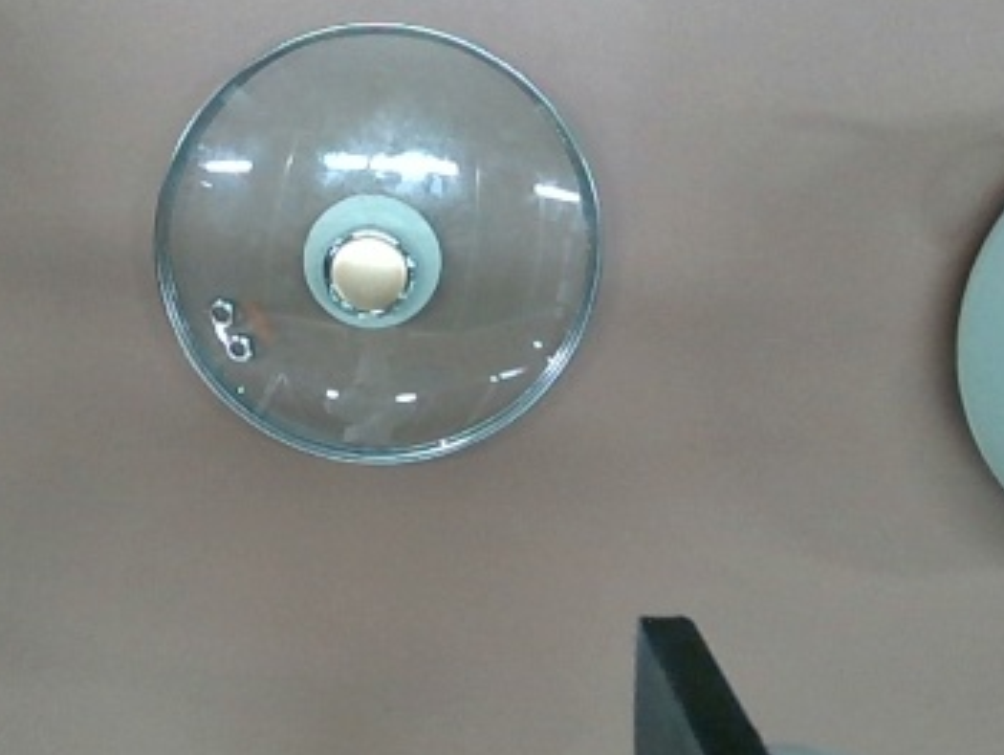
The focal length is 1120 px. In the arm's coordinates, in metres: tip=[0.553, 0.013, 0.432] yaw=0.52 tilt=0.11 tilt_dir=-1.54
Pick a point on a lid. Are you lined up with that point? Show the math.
Lid: pixel (377, 210)
Spot straight below the gripper: (406, 184)
Gap right in the image ≈ -0.014 m
Gap up in the image ≈ -0.008 m
Image right, in the arm's axes = (cos(yaw), sin(yaw)) = (cos(0.52), sin(0.52)) = (0.868, 0.497)
Image up, in the arm's axes = (-sin(yaw), cos(yaw)) = (-0.497, 0.868)
Move = gap right × image right + gap up × image up = -0.014 × (0.868, 0.497) + (-0.008) × (-0.497, 0.868) = (-0.008, -0.014) m
Target = tip + move = (0.553, 0.013) + (-0.008, -0.014) = (0.545, -0.001) m
Length of the move = √((-0.008)² + (-0.014)²) = 0.016 m
Lined up (within 0.02 m)? 0.016 < 0.02, so yes
